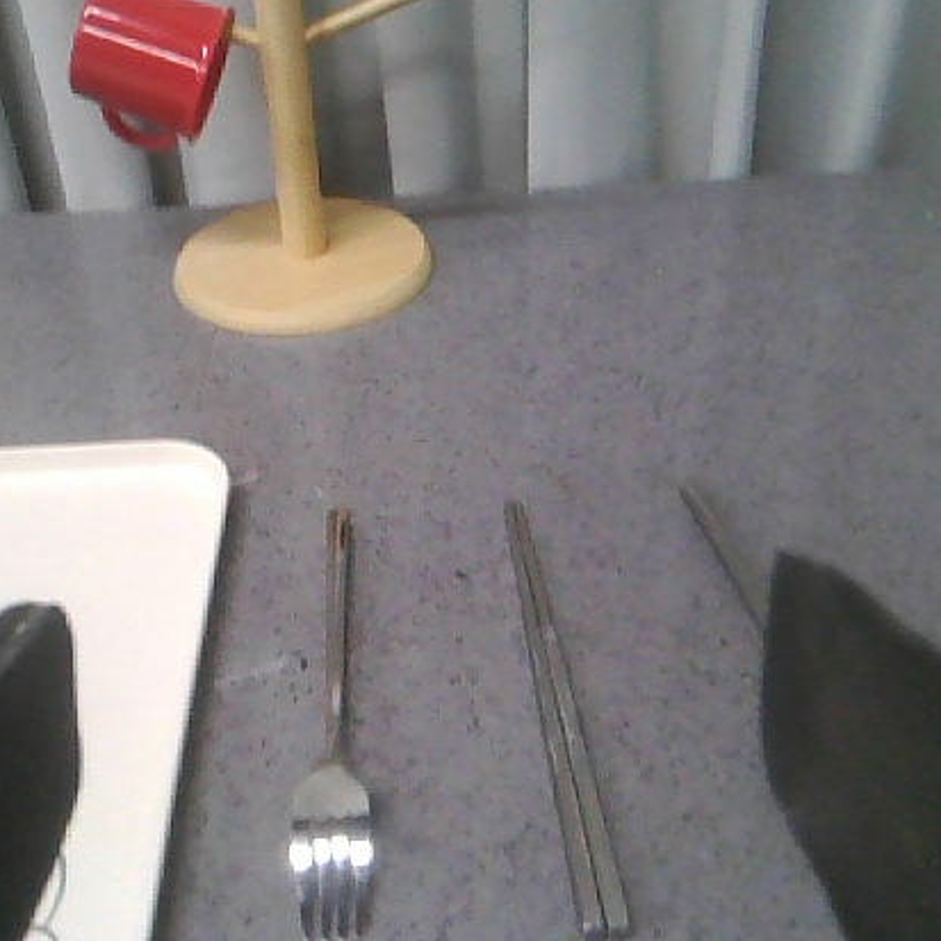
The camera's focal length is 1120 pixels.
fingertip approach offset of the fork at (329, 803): 18.6 cm
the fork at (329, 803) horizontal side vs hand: left
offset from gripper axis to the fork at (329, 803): left by 2.8 cm / down by 18.2 cm
